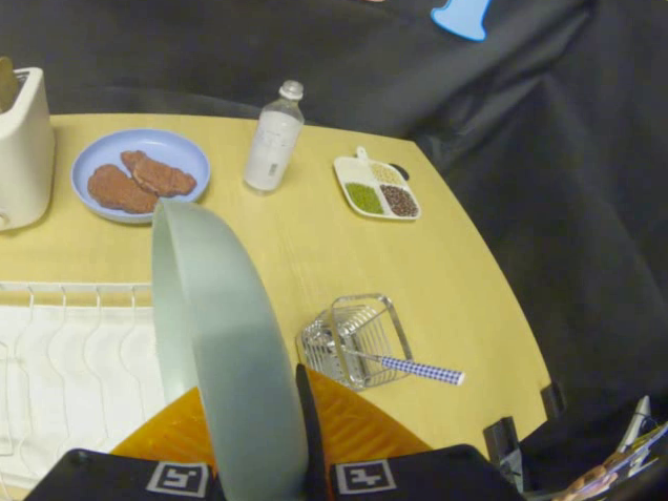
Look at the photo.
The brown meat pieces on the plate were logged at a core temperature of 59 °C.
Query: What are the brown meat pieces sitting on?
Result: The meat pieces are on the blue plate.
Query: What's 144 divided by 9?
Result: 16
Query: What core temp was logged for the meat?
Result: 59 °C
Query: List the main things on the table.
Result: meat on a blue plate, bottle, divided tray, wire basket with utensil, white rack, toaster-like appliance
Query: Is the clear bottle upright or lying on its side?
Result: The bottle is standing upright with its cap on.
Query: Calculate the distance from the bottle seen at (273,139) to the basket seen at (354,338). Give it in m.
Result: 0.320
